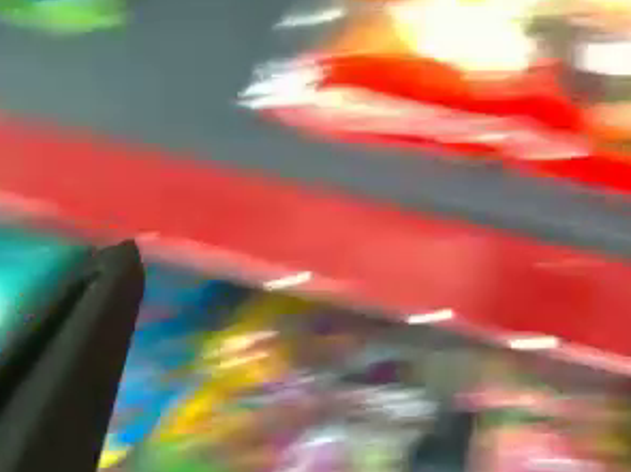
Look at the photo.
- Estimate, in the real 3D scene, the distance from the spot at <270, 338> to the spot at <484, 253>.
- roughly 17.7 inches
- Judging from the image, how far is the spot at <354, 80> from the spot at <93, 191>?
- roughly 4.3 inches
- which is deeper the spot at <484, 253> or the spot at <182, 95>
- the spot at <182, 95>
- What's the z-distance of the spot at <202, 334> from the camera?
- roughly 26.6 inches
